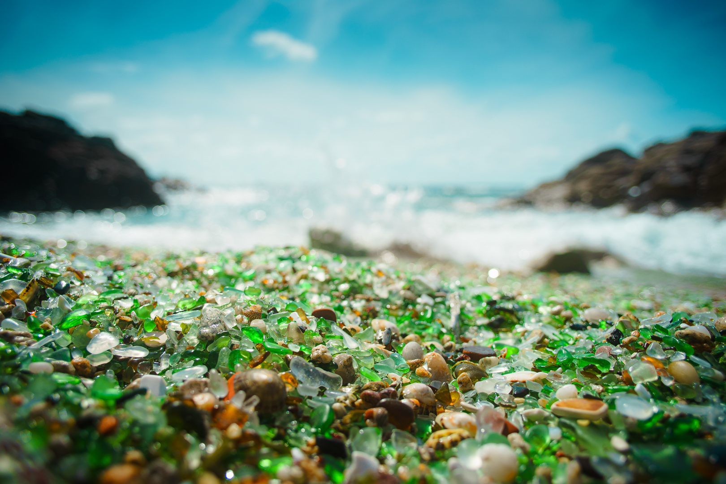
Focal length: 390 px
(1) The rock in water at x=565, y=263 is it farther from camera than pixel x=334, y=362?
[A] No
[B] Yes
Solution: B
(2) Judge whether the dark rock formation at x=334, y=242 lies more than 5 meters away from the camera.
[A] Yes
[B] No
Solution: B
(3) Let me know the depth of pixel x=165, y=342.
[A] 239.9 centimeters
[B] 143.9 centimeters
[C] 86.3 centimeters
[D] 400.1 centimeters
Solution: C
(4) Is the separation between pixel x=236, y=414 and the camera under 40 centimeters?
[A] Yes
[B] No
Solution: B
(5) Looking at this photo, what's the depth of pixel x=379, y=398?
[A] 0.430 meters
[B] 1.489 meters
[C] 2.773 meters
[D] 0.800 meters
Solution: D
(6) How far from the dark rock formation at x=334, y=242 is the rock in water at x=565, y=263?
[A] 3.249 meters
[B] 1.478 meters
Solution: B
